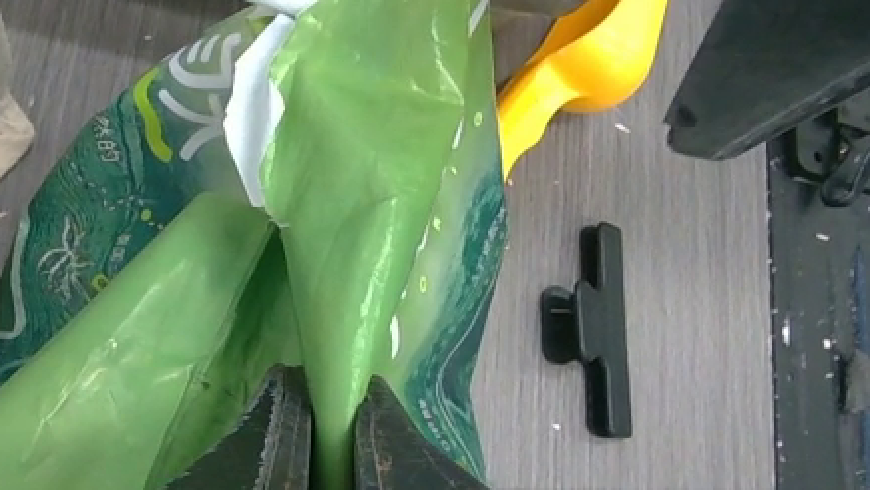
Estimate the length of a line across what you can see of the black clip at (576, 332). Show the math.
Physical size ≈ 4.1 cm
Edge pixels: (541, 334), (627, 330)
Size in pixels = sqrt((627 - 541)^2 + (334 - 330)^2) = 86 px
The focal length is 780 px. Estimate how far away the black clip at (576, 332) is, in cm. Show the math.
Depth = focal length * physical size / size in pixels = 780 * 4.1 / 86 = 37.2 cm
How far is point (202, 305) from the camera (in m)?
0.143
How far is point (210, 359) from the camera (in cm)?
14.2
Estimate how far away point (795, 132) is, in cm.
42.8
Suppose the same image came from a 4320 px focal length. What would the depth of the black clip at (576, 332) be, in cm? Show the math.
Depth = focal length * physical size / size in pixels = 4320 * 4.1 / 86 = 206.0 cm
